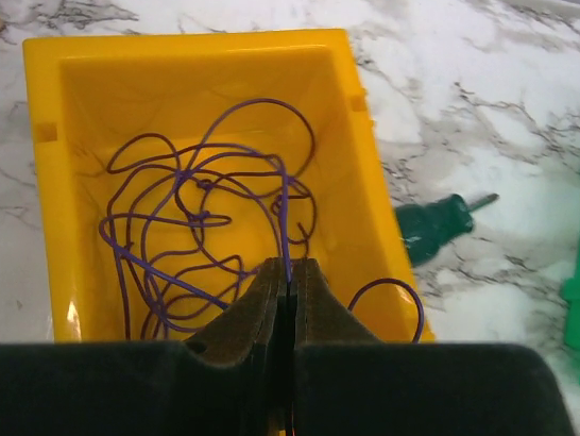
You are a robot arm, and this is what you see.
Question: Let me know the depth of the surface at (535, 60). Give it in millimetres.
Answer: 300

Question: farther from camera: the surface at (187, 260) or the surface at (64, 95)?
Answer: surface at (187, 260)

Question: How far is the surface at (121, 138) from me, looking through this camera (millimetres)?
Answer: 199

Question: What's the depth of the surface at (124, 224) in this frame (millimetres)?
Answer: 204

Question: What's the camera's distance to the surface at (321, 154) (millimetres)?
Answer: 194

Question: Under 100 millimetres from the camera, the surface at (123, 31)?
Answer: nope

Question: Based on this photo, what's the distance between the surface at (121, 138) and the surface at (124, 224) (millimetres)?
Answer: 41

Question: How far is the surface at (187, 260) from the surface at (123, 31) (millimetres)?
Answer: 133

